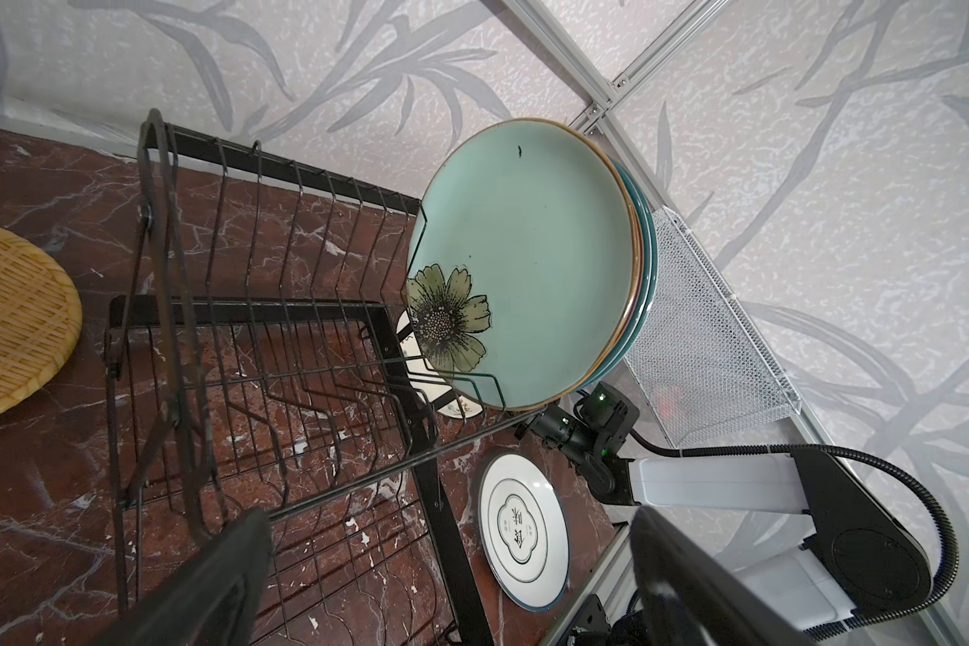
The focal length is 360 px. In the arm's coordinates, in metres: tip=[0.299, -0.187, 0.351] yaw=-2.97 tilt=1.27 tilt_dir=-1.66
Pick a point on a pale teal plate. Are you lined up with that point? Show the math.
Pale teal plate: pixel (522, 286)
Where the gripper would land if lowered straight down: (181, 612)
Error right in the image ≈ 0.100 m
Error up in the image ≈ 0.175 m
Image right, in the arm's axes = (cos(yaw), sin(yaw)) = (cos(-2.97), sin(-2.97)) = (-0.985, -0.171)
Image up, in the arm's axes = (-sin(yaw), cos(yaw)) = (0.171, -0.985)
Move = error right × image right + error up × image up = 0.100 × (-0.985, -0.171) + 0.175 × (0.171, -0.985) = (-0.069, -0.189) m
Target = tip + move = (0.299, -0.187) + (-0.069, -0.189) = (0.230, -0.376) m
Distance to move = √((-0.069)² + (-0.189)²) = 0.201 m
Lined up (within 0.02 m)? 0.201 ≥ 0.02, so no
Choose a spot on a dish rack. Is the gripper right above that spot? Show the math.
Dish rack: pixel (267, 407)
Where the gripper would land if lowered straight down: (181, 612)
Error right in the image ≈ 0.010 m
Error up in the image ≈ 0.171 m
Image right, in the arm's axes = (cos(yaw), sin(yaw)) = (cos(-2.97), sin(-2.97)) = (-0.985, -0.171)
Image up, in the arm's axes = (-sin(yaw), cos(yaw)) = (0.171, -0.985)
Move = error right × image right + error up × image up = 0.010 × (-0.985, -0.171) + 0.171 × (0.171, -0.985) = (0.019, -0.170) m
Target = tip + move = (0.299, -0.187) + (0.019, -0.170) = (0.318, -0.357) m
Distance to move = √(0.019² + (-0.170)²) = 0.171 m
Lined up (within 0.02 m)? 0.171 ≥ 0.02, so no
